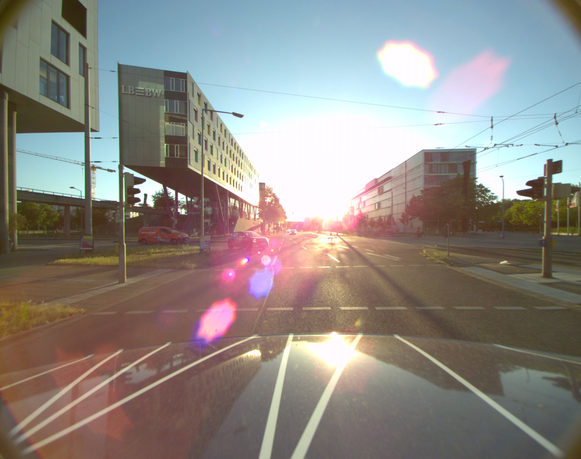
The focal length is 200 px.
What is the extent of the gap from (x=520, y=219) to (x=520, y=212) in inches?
83.8

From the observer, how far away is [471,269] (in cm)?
743

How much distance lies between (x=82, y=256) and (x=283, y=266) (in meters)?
12.3

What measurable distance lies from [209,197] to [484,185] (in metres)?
73.6

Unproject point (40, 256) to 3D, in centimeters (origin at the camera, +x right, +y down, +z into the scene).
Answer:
(-1550, 154, 1258)

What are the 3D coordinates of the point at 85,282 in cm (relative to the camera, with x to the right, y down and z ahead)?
(-640, 159, 635)

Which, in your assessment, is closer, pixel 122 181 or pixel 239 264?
pixel 122 181

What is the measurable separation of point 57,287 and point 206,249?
7786 mm

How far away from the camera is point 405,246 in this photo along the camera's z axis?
1602 cm

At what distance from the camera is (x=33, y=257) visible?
12330mm

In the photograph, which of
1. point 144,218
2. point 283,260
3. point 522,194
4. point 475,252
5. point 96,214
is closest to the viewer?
point 522,194

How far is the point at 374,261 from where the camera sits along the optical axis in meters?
9.36

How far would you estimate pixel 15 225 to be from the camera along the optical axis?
1408cm

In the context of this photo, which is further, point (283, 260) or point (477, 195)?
point (477, 195)

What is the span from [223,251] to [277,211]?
38.9 meters

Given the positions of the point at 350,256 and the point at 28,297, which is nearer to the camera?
the point at 28,297

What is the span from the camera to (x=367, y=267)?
8.04m

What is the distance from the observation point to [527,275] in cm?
633

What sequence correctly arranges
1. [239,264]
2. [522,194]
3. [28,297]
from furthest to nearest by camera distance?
1. [239,264]
2. [522,194]
3. [28,297]

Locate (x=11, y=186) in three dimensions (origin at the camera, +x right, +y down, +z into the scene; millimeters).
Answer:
(-19965, -3211, 14557)

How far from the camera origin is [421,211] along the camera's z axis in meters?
52.1

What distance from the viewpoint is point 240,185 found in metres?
64.6

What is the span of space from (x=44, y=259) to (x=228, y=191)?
4450 centimetres
